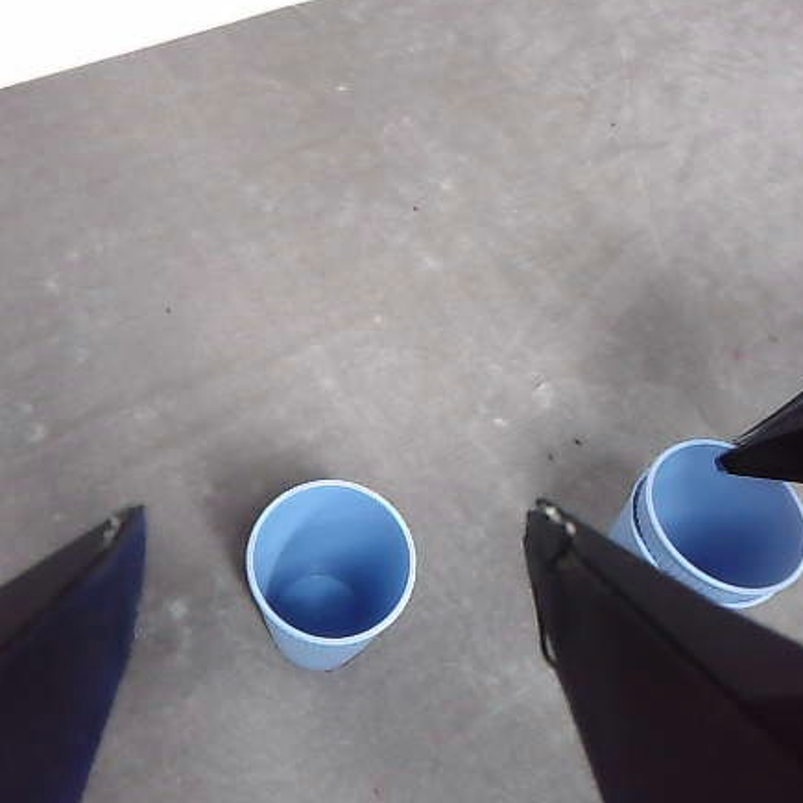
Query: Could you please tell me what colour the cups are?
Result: The cups are light blue.
Query: How far away is the single cup located at (329, 573) from the hand's fingertips in centimetres? Leave out the unit.
Result: 38.7
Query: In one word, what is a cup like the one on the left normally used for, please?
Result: Drinking
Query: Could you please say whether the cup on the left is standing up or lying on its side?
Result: Standing upright
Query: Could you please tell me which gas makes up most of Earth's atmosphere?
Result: Nitrogen makes up most of Earth's atmosphere.
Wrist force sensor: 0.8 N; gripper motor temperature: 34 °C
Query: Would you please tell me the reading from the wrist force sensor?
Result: 0.8 N
